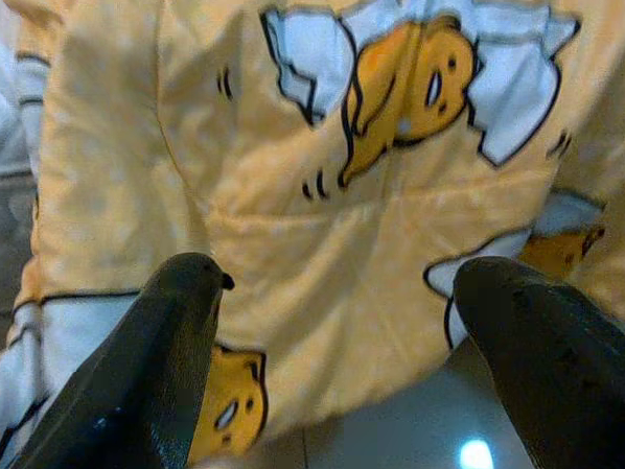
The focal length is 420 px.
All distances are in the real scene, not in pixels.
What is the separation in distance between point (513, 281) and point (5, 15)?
1.648ft

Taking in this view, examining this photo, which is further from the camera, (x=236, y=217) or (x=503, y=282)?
(x=236, y=217)

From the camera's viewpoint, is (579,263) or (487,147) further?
(579,263)

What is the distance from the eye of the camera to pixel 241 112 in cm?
36.3

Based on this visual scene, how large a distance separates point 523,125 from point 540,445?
0.34 metres

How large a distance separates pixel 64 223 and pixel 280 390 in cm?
23.4

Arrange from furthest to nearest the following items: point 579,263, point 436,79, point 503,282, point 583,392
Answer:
point 579,263 > point 436,79 > point 503,282 > point 583,392

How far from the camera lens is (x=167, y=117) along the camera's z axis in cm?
35.0

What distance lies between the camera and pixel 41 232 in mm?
293

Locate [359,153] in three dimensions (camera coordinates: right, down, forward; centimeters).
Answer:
(4.0, -7.0, 36.9)

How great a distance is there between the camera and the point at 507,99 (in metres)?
0.36

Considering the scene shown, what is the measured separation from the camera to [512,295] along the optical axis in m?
0.08

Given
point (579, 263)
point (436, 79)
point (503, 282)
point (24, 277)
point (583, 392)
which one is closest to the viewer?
point (583, 392)

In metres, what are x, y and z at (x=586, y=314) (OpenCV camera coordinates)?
(0.045, 0.013, 0.071)

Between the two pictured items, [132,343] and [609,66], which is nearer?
[132,343]

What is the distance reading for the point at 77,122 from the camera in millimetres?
331

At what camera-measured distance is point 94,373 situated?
0.202 ft

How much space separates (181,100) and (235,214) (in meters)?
0.10

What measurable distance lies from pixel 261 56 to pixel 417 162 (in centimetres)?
16.3

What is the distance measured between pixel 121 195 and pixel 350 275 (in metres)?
0.21

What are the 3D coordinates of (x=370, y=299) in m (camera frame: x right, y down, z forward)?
(0.057, 0.064, 0.421)

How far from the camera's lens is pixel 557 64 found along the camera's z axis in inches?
13.96

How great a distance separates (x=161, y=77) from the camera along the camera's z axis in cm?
33.8
